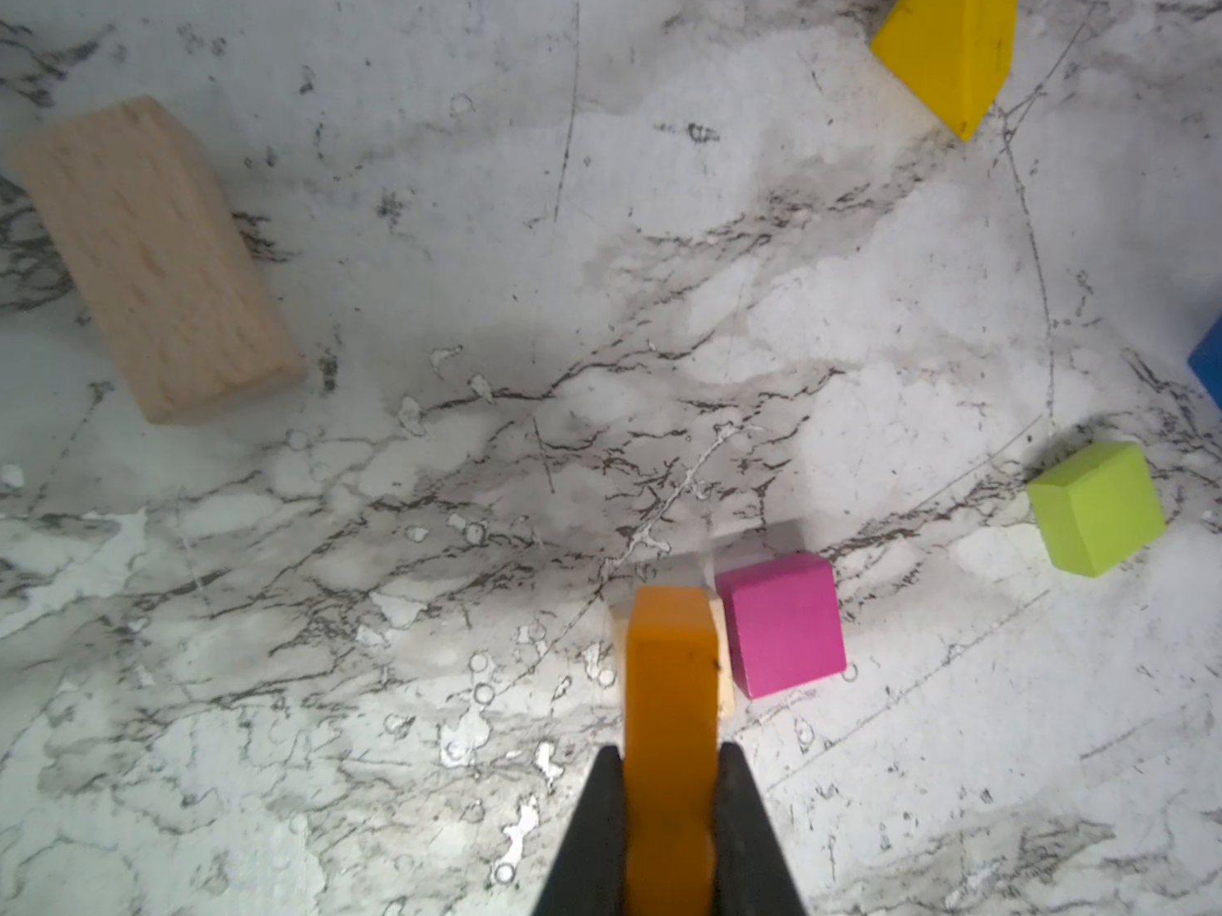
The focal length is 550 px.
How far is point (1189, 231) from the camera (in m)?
0.190
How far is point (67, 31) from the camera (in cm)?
12.5
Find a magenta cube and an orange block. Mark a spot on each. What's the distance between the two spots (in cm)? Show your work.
Magenta cube: at (780, 596), depth: about 14.7 cm
Orange block: at (671, 664), depth: about 8.2 cm
Gap in the image plane: about 3.1 cm
Depth gap = 14.7 - 8.2 = 6.5 cm
Straight-line distance = sqrt(gap in the image plane^2 + depth gap^2) = sqrt(3.1^2 + 6.5^2) = 7.2 cm
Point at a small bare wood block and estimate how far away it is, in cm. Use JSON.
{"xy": [117, 174], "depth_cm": 11.6}
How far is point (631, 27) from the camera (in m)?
0.149
